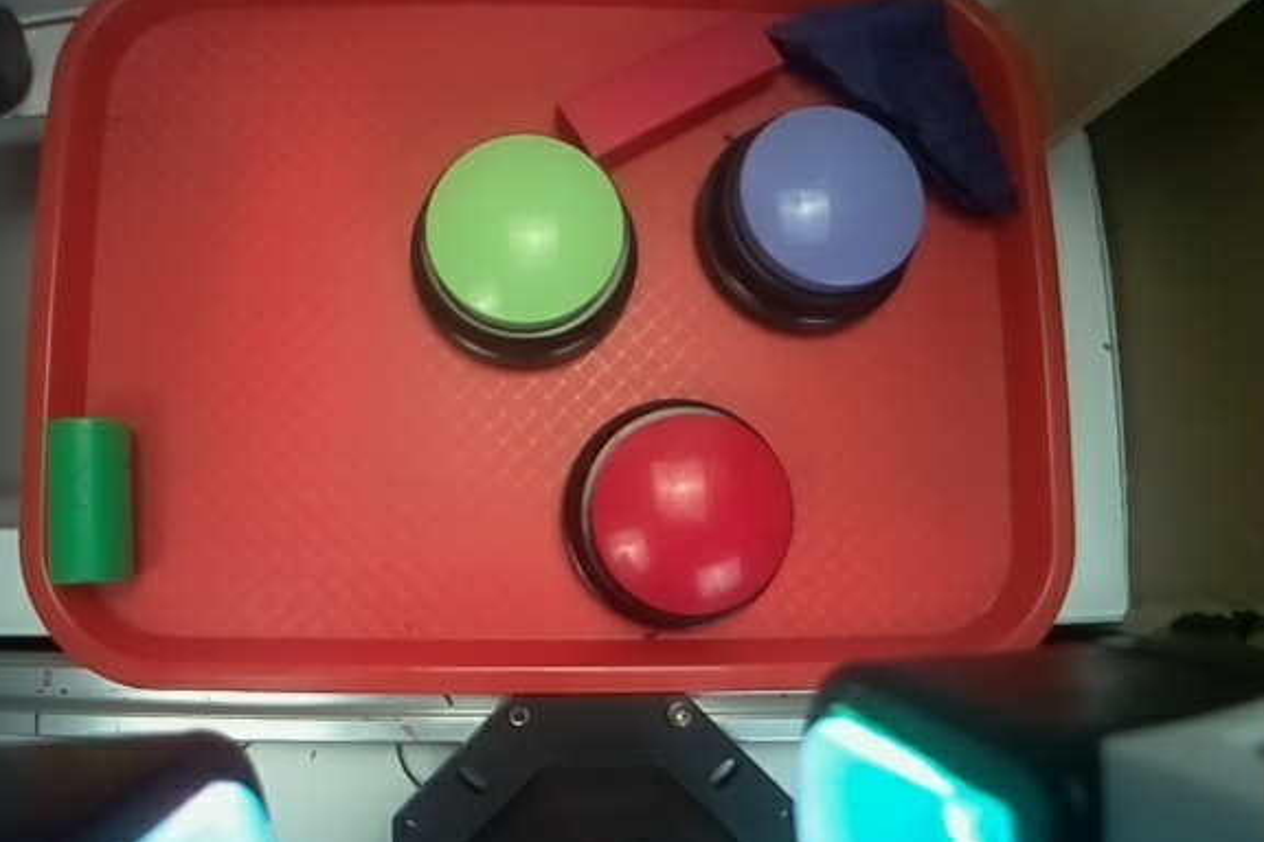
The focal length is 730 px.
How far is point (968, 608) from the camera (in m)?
0.288
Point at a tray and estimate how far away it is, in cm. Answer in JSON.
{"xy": [275, 308], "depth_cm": 28.6}
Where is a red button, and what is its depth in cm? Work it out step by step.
Pixel: (687, 514)
Edges: (591, 585), (768, 448)
Span in pixels = √((768 - 591)² + (585 - 448)²) = 224 px
Actual span ≈ 8.0 cm
Distance = focal length · actual span / span in pixels = 730 · 8.0 / 224 = 26.1 cm
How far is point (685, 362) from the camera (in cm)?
28.9
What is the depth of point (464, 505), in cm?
28.5
